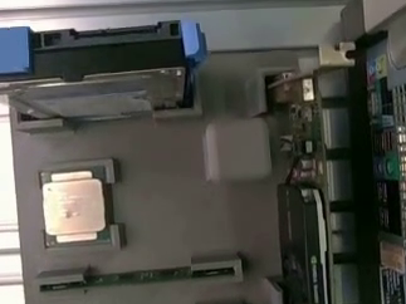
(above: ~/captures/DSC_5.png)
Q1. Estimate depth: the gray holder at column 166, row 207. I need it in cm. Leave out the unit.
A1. 36.5

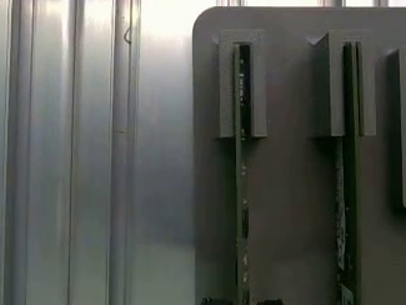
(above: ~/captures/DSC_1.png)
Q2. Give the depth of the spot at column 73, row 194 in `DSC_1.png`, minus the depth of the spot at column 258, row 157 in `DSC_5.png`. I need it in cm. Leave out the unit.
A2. -4.4

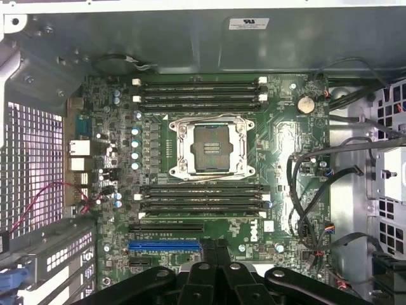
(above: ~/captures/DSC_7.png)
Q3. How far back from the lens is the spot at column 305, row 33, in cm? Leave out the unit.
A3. 20.9

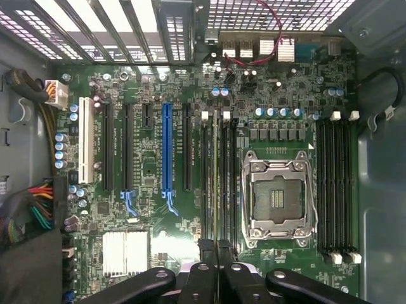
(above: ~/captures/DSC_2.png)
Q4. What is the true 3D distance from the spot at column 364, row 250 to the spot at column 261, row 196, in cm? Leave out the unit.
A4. 12.5

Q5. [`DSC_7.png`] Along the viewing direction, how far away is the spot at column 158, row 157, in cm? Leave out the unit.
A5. 30.3

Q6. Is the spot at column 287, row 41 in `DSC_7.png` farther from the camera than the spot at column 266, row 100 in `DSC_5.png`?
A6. nope

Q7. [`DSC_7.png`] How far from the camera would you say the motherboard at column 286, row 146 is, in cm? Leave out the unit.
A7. 30.2

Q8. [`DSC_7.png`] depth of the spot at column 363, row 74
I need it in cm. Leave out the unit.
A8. 30.6

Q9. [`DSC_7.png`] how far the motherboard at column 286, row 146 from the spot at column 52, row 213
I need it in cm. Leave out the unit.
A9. 26.9

